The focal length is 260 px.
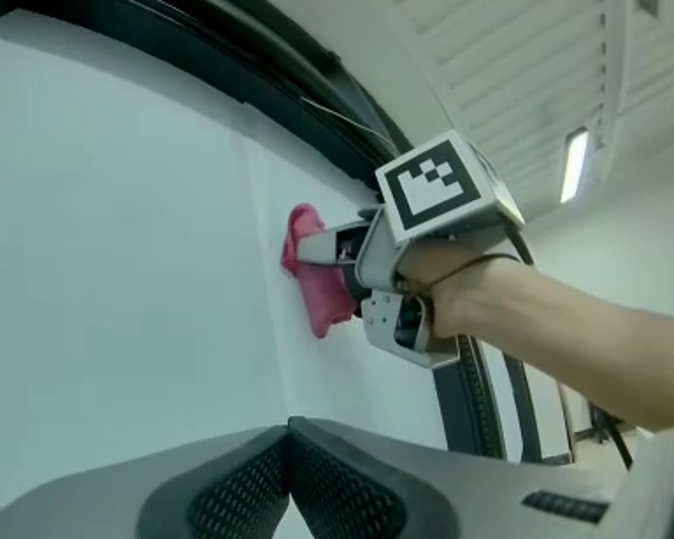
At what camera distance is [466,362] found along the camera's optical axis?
0.48 meters

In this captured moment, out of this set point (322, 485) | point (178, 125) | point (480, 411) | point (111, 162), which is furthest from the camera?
point (480, 411)

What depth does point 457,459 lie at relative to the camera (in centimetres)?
7.0

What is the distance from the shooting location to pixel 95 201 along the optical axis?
14.8cm

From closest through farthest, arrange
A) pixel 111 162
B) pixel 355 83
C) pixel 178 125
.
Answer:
pixel 111 162 → pixel 178 125 → pixel 355 83

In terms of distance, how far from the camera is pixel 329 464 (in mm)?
74

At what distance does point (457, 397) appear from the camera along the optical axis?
1.550ft

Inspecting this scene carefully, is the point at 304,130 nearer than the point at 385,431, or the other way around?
the point at 385,431

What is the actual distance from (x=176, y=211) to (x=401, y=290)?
0.653 ft

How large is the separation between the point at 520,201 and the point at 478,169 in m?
3.77

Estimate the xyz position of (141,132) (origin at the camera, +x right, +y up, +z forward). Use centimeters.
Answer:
(-18.9, 14.5, 20.7)

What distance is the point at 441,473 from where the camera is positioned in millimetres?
63

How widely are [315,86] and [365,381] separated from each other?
0.46m

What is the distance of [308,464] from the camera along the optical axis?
83 millimetres

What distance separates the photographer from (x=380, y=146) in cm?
55.2

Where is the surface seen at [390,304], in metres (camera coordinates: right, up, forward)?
(0.039, -0.025, 0.193)

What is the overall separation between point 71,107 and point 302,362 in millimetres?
338

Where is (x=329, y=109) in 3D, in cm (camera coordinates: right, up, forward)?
(-0.6, 28.0, 43.5)

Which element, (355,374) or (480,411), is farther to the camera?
(480,411)

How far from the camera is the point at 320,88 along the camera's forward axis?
0.41m

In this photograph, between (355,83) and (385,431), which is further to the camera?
(355,83)

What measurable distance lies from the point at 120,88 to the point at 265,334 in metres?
0.32

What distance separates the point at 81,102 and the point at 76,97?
10 millimetres
